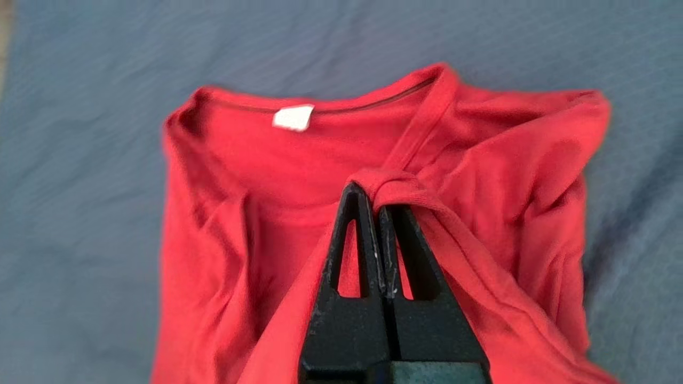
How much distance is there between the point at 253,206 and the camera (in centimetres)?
26.7

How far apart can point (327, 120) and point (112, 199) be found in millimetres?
238

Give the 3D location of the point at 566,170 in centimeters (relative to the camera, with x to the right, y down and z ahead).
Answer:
(12.2, -1.2, 18.5)

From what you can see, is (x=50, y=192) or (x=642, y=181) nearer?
(x=642, y=181)

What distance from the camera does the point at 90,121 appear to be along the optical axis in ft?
1.144

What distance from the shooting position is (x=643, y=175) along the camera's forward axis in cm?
19.4

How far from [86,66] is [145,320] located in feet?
0.862

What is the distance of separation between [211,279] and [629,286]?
10.42 inches

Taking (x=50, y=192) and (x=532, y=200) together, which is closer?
(x=532, y=200)

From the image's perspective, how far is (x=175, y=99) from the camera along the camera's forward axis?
1.013 ft

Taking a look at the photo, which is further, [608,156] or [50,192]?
[50,192]

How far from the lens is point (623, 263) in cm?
19.5

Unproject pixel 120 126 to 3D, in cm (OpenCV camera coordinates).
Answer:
(-21.5, -6.4, 33.2)

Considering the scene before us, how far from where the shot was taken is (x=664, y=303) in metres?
0.190

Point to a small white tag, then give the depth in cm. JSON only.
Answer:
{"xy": [293, 117], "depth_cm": 25.9}

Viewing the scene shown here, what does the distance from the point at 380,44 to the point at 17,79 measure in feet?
1.399

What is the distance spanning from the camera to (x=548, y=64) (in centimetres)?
21.2

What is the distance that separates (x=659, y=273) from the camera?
191 mm
